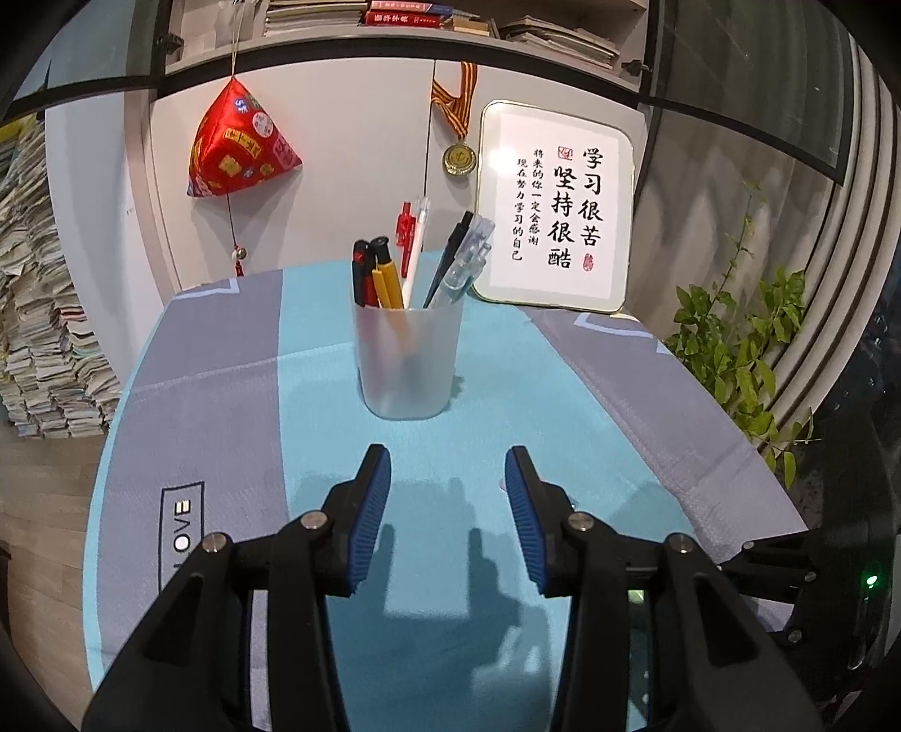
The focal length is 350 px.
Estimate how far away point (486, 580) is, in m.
0.162
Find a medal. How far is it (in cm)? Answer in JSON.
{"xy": [458, 159], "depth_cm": 54.9}
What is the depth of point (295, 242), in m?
0.572
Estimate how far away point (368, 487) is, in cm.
9.1
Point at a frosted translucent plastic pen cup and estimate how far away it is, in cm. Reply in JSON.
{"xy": [405, 349], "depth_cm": 20.0}
